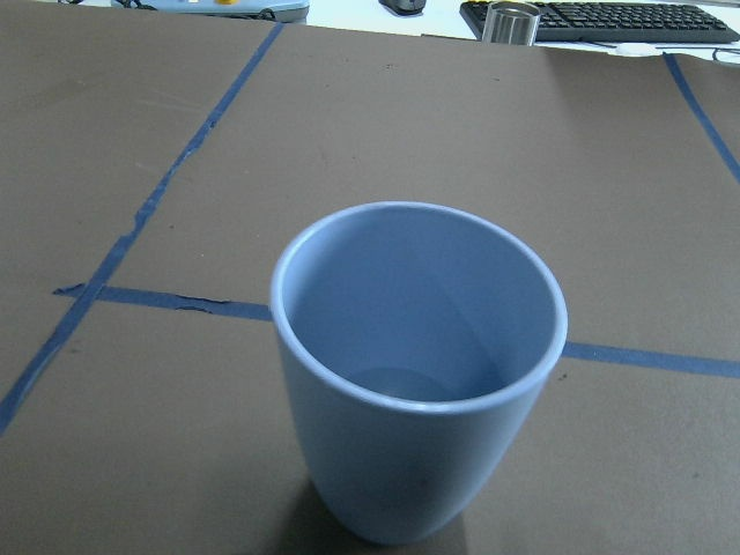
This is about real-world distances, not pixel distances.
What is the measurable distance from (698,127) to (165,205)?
0.430m

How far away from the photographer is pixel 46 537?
7.64 inches

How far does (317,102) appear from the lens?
17.68 inches

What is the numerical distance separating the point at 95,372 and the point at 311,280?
0.137 m

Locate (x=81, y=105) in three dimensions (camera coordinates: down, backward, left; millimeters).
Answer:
(-135, -425, 231)

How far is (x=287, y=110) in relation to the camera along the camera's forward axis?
437mm

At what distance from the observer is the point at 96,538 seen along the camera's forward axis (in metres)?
0.195

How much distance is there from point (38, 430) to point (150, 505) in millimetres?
63

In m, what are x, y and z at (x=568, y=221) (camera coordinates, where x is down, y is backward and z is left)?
(-0.035, -0.349, -0.128)

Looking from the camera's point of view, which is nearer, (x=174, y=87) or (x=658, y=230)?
(x=658, y=230)

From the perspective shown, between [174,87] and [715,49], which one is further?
[715,49]

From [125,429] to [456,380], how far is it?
141 millimetres

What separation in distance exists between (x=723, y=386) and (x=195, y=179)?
1.080ft

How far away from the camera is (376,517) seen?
6.81 inches

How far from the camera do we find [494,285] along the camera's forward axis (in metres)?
0.172

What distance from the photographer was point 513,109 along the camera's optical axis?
1.505 feet

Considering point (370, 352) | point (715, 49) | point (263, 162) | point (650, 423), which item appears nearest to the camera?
point (370, 352)

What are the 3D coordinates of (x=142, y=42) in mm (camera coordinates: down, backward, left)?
(-227, -520, 223)

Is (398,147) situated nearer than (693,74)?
Yes

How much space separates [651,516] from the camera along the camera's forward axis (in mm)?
212

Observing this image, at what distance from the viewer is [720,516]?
0.700ft

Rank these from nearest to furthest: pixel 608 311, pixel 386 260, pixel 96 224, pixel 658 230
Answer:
pixel 386 260 < pixel 608 311 < pixel 96 224 < pixel 658 230

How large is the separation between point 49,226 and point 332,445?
0.262m
